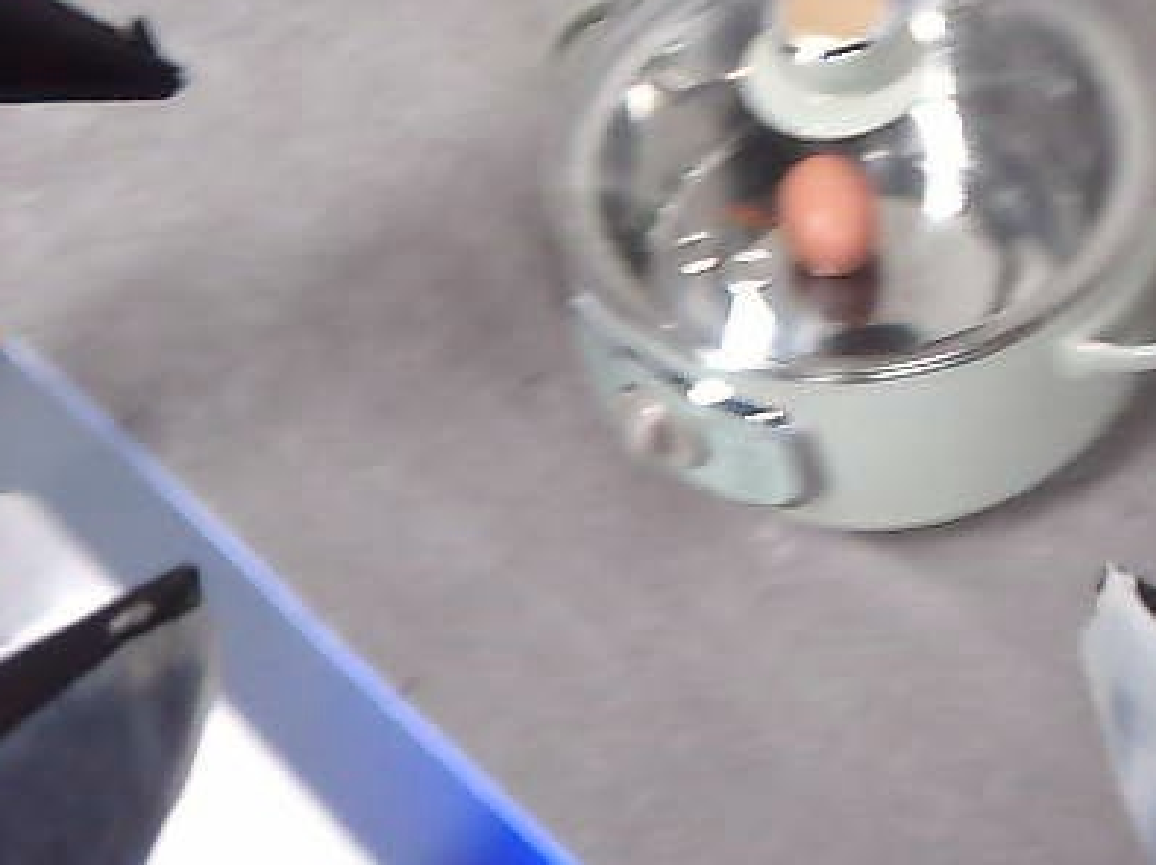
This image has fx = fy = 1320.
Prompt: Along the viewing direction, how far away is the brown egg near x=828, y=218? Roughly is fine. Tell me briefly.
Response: Close to 512 mm.

